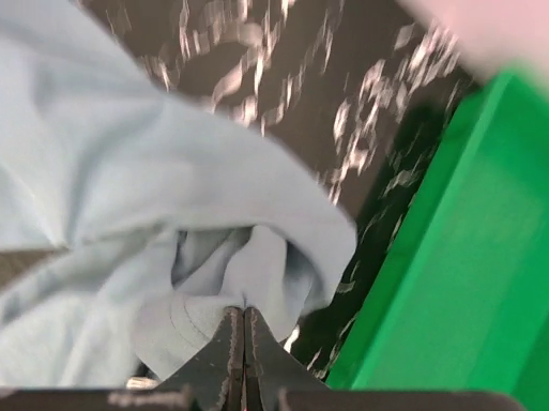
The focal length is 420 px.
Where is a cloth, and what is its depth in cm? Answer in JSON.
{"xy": [43, 143], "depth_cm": 28.3}
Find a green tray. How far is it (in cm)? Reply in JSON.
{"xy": [475, 305], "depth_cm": 44.5}
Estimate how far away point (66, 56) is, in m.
0.294
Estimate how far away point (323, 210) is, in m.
0.325
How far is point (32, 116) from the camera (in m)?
0.278
